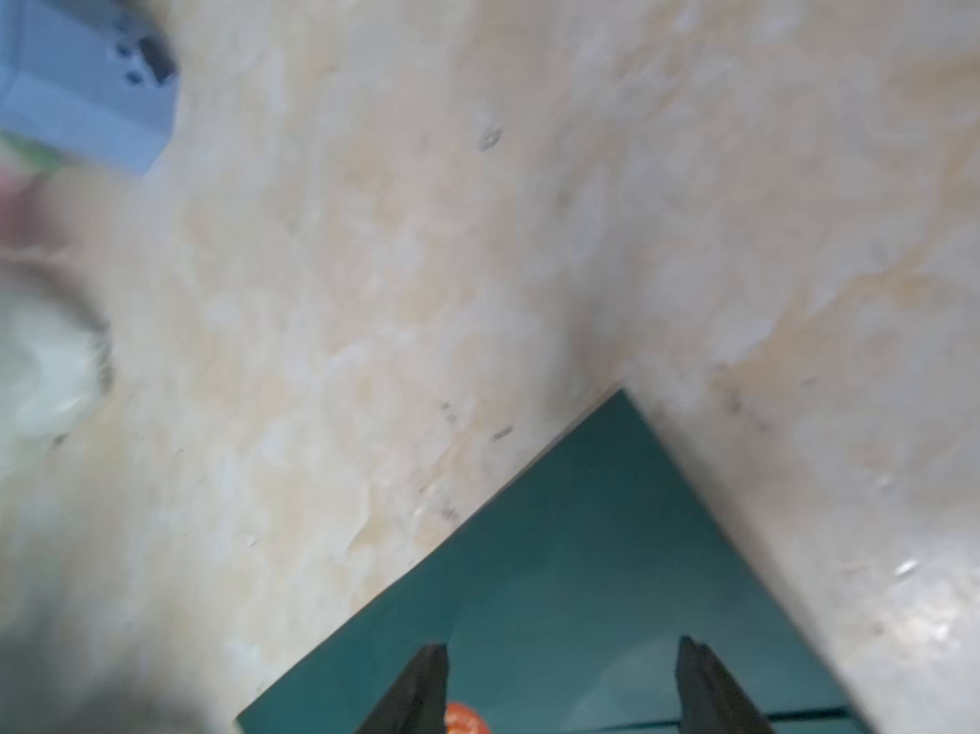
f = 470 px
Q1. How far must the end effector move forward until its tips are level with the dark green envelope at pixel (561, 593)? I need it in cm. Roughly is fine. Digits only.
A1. 4

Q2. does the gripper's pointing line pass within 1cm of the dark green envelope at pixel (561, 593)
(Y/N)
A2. N

